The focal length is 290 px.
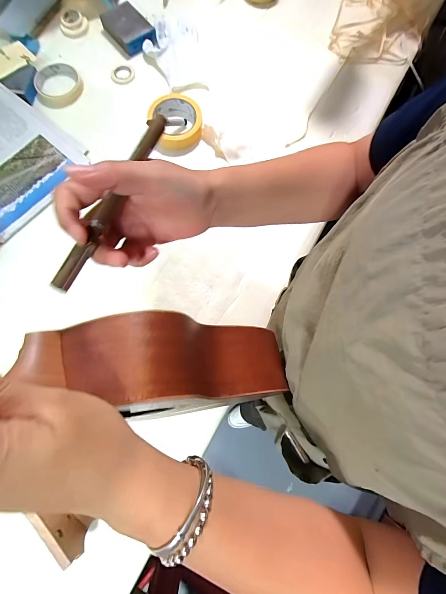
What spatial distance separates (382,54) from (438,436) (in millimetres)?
758

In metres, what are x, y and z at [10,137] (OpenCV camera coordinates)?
(-0.398, -0.300, 0.542)

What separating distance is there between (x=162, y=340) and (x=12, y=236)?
461 millimetres

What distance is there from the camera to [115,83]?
57.3cm

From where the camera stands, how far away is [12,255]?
0.496 meters

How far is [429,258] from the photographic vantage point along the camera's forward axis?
14.9 centimetres

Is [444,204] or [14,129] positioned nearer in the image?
[444,204]

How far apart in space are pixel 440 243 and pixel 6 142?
701 mm

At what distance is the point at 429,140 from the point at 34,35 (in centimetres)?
76.9

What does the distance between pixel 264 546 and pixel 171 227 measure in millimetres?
231

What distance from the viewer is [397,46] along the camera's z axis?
1.961 ft

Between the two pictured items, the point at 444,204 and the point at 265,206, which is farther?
the point at 265,206

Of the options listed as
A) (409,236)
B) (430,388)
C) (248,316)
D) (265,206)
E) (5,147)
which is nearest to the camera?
(430,388)

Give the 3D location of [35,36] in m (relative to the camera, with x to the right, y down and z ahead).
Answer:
(-0.374, -0.522, 0.576)

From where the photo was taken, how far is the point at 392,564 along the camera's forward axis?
7.76 inches

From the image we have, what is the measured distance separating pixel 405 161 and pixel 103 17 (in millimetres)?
731

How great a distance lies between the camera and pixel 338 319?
0.645 ft

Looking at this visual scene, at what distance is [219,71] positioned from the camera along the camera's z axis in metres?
0.584

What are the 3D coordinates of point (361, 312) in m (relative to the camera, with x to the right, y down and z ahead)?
(0.086, 0.009, 0.179)

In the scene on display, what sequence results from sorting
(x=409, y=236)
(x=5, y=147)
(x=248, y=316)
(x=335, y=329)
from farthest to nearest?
(x=5, y=147) > (x=248, y=316) > (x=335, y=329) > (x=409, y=236)

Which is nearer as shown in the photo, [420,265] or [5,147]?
[420,265]

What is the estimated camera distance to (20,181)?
52.1 centimetres

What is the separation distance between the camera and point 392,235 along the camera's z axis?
168mm
